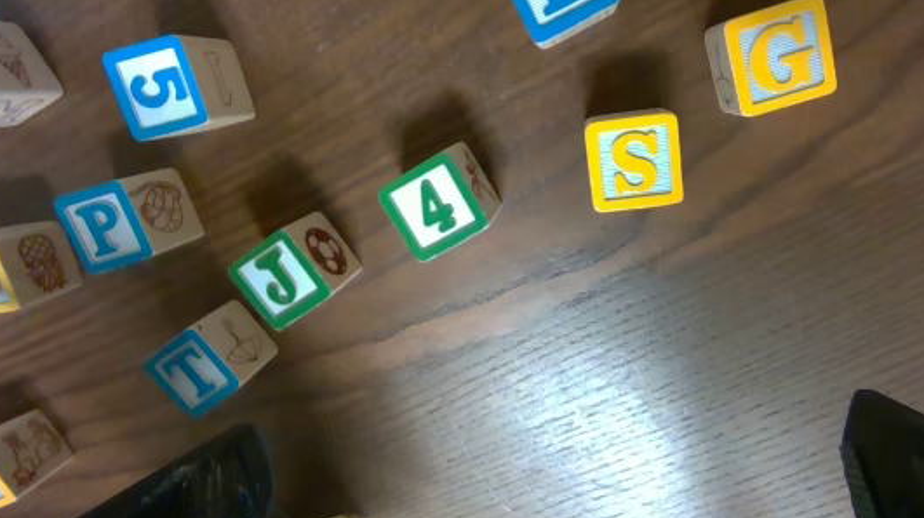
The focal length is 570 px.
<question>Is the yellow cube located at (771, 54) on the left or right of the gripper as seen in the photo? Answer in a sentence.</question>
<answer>That's right.</answer>
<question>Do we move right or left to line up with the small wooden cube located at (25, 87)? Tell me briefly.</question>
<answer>Confirmed: left.</answer>
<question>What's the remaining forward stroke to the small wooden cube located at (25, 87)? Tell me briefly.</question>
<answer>14 cm ahead.</answer>
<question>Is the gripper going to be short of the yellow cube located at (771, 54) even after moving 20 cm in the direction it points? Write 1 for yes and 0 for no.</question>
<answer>0</answer>
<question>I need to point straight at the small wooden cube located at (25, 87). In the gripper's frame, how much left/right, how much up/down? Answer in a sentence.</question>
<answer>Move 19 cm left and 4 cm up.</answer>
